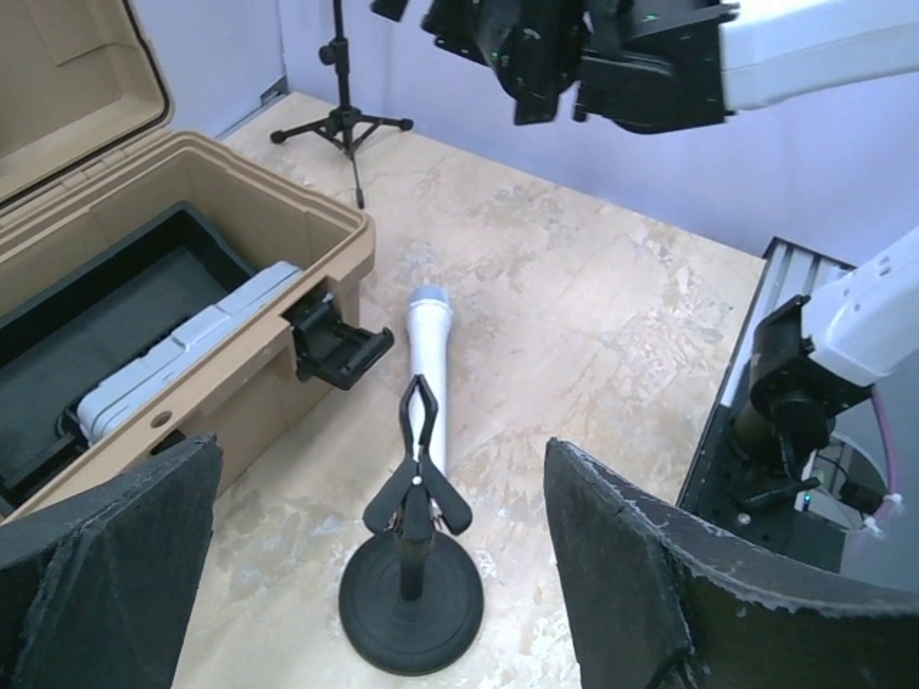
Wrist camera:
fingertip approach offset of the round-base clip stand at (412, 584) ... 9 cm
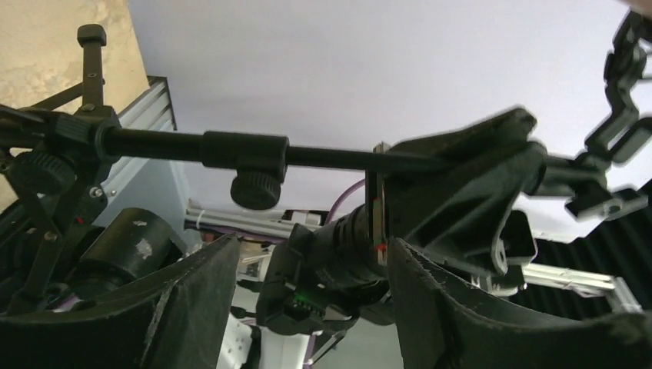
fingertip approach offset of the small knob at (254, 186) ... 1 cm
